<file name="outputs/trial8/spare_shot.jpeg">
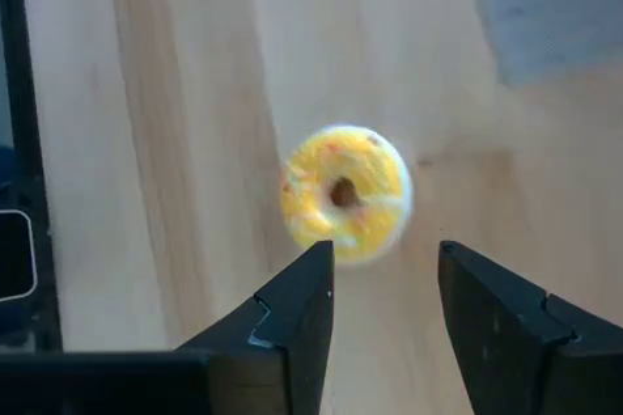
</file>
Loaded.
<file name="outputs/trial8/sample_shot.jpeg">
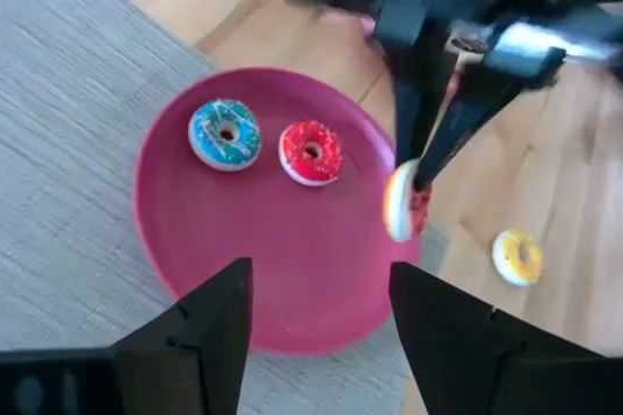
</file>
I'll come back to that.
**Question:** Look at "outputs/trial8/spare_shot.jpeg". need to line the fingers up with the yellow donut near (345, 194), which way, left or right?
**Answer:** left

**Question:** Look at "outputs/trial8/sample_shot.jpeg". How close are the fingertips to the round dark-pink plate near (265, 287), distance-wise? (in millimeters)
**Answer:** roughly 136 mm

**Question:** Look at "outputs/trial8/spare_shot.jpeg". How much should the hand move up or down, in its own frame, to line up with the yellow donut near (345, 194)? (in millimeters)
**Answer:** 3 mm up

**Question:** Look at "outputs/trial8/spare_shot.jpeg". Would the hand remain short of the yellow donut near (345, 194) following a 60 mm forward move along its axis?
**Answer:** no

